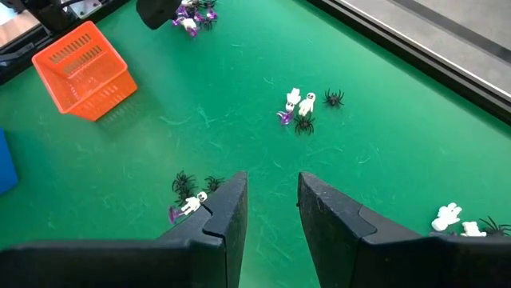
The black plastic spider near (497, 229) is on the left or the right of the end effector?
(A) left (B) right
B
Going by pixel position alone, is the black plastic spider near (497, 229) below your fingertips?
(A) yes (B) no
A
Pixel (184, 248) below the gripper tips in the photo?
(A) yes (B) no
A
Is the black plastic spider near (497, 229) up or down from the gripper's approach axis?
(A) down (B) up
A
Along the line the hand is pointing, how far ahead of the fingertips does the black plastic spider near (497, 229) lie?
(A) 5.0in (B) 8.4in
A
